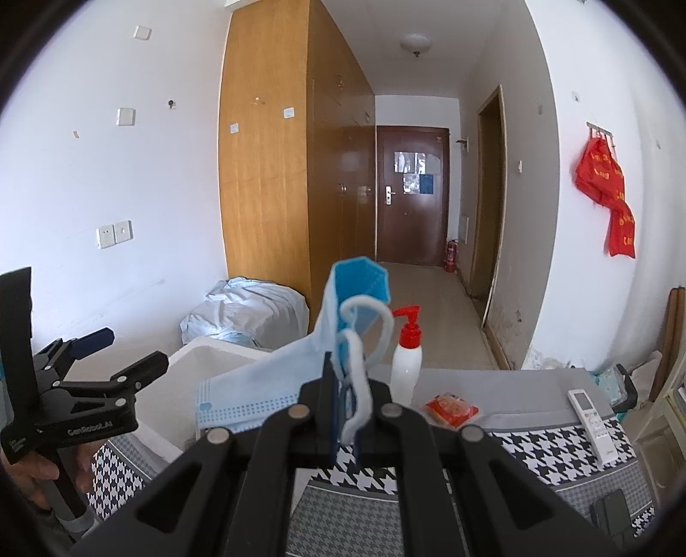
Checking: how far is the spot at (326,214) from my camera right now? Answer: 1.603 meters
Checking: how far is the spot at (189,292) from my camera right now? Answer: 1.273 meters
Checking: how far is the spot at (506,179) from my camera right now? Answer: 1.529 meters
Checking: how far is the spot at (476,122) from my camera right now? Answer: 2.098 meters
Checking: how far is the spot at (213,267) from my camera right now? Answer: 1.453 meters
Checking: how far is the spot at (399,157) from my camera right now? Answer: 3.281 meters
